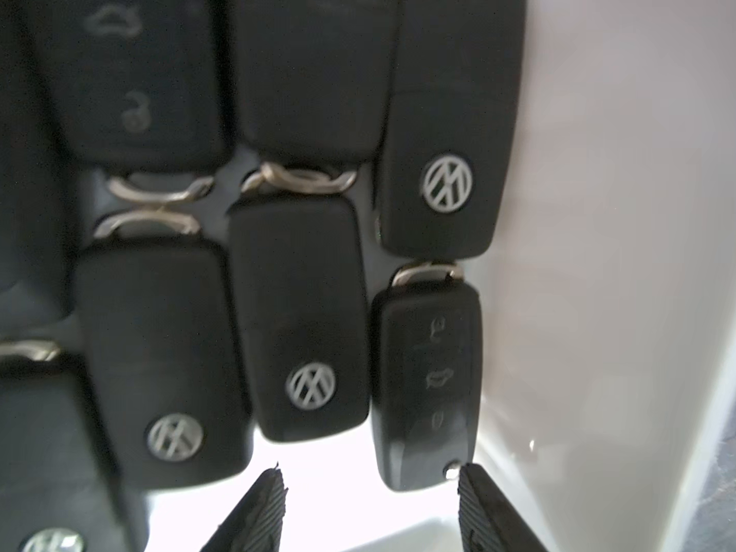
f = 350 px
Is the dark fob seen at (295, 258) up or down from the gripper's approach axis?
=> You'd move up.
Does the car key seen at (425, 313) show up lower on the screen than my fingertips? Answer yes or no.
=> No.
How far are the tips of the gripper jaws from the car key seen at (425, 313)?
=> The gap is 0.048 m.
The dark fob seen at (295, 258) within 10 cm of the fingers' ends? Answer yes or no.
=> Yes.
